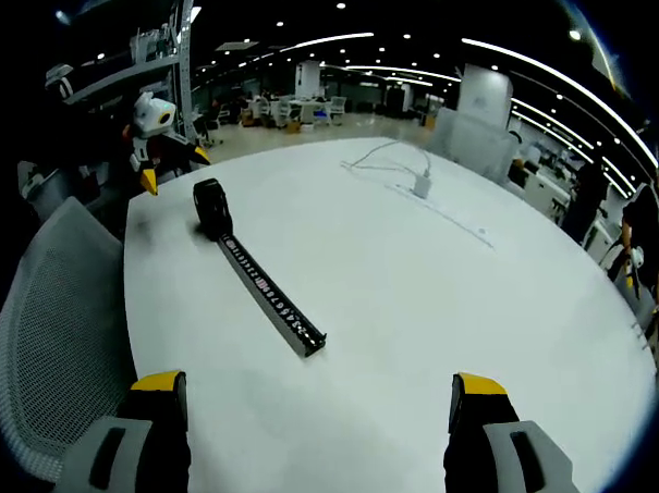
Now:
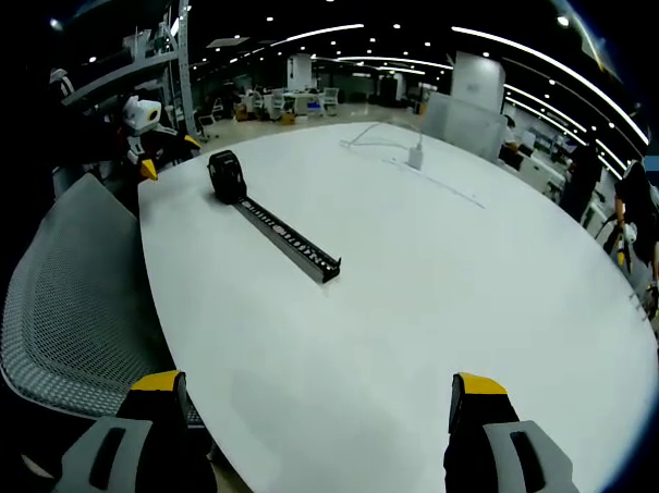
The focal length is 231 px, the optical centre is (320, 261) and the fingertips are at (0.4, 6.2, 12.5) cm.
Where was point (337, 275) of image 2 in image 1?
[322, 348]
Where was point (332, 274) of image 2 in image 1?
[316, 347]
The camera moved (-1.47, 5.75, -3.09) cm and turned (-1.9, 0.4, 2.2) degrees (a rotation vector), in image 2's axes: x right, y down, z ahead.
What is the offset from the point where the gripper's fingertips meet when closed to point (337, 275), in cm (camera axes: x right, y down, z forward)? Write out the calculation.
Match in image 1: (322, 348)
Lens distortion: small
Corrected for the turn = (322, 348) rotated by (1.9, -0.4, -2.2) degrees = (324, 339)
Disparity in y = 339 − 275 = 64 px
Pixels from centre = 339 − 261 = 78 px
Depth = (focal length × move down − pixels from centre × move ahead) / disparity = (231 × 5.75 − 78 × (-3.09)) / 64 = (1328.25 − (-241.02)) / 64 = 1569.27 / 64 = 24.5 cm
Right of the camera = (x − centre x) × depth / focal length = (337 − 320) × 24.5 / 231 = 1.8 cm
Down from the camera = (y − centre y) × depth / focal length = (275 − 261) × 24.5 / 231 = 1.5 cm
From the fingertips = (right, down, depth) − fingertips = (1.8, 1.5, 24.5) − (0.4, 6.2, 12.5) = (1.4, -4.7, 12.0) cm
Is that point where the fingertips would close? no
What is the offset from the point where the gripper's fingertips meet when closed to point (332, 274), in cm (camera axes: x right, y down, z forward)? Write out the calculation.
Match in image 1: (316, 347)
Lens distortion: small
Corrected for the turn = (316, 347) rotated by (1.9, -0.4, -2.2) degrees = (318, 339)
Disparity in y = 339 − 274 = 65 px
Pixels from centre = 339 − 261 = 78 px
Depth = (focal length × move down − pixels from centre × move ahead) / disparity = (231 × 5.75 − 78 × (-3.09)) / 65 = (1328.25 − (-241.02)) / 65 = 1569.27 / 65 = 24.1 cm
Right of the camera = (x − centre x) × depth / focal length = (332 − 320) × 24.1 / 231 = 1.3 cm
Down from the camera = (y − centre y) × depth / focal length = (274 − 261) × 24.1 / 231 = 1.4 cm
From the fingertips = (right, down, depth) − fingertips = (1.3, 1.4, 24.1) − (0.4, 6.2, 12.5) = (0.9, -4.8, 11.6) cm
Is that point where the fingertips would close? no
